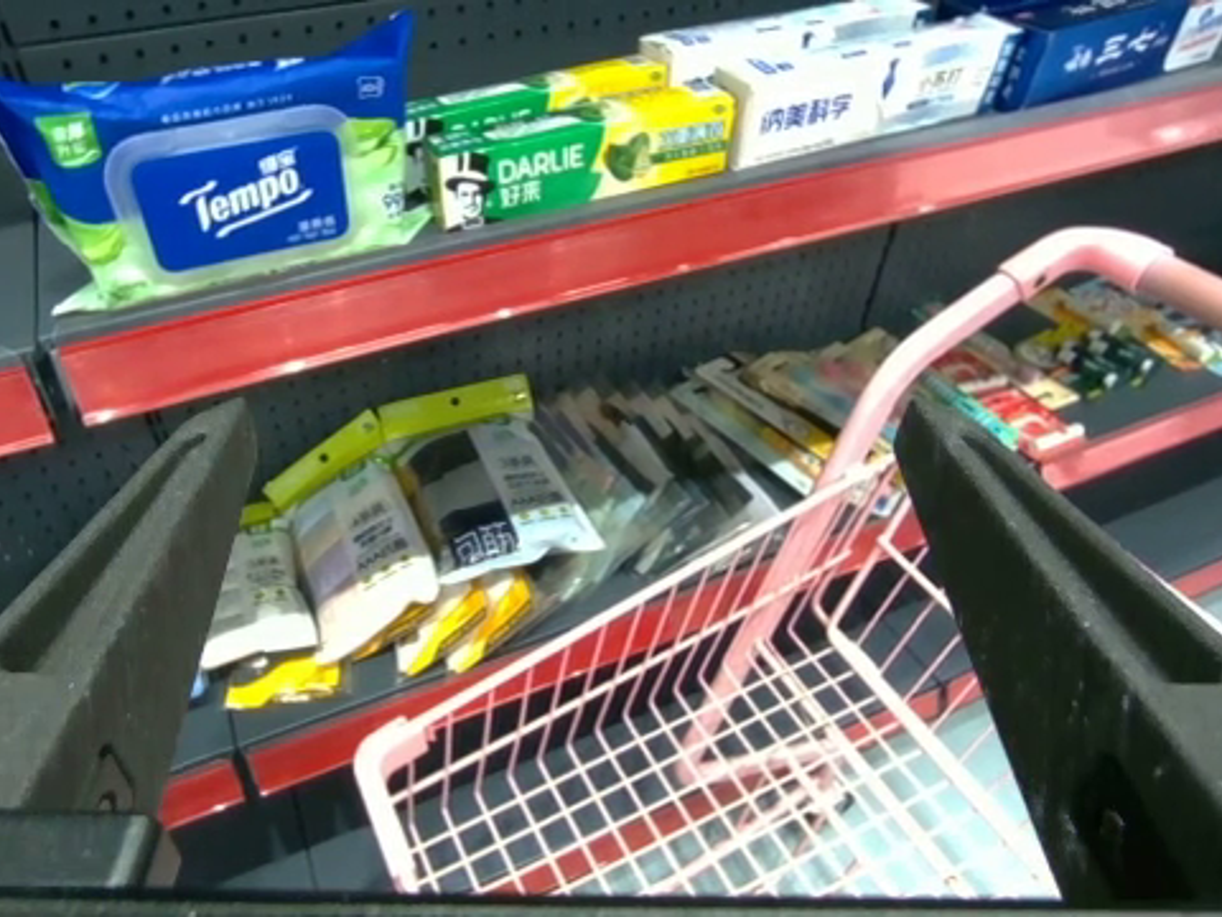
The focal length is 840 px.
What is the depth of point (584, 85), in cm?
53.0
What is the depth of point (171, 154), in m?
0.370
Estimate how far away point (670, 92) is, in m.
0.531
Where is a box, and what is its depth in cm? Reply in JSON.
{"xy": [607, 149], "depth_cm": 49.6}
